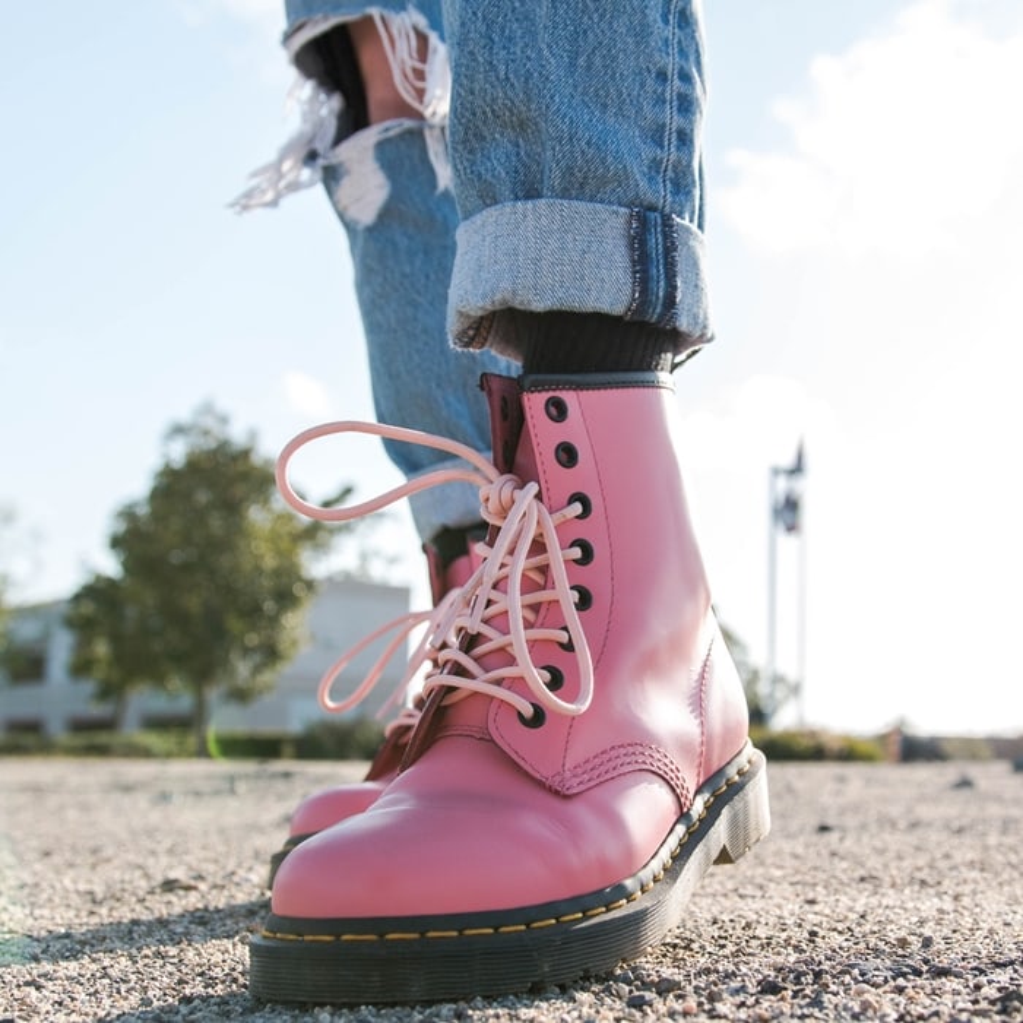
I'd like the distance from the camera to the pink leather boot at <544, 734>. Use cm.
It's about 66.4 cm away.
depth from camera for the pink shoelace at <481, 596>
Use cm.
The pink shoelace at <481, 596> sits about 69.6 cm away.
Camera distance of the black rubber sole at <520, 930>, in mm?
I'd say 614 mm.
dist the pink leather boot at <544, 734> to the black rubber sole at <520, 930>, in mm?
~79 mm
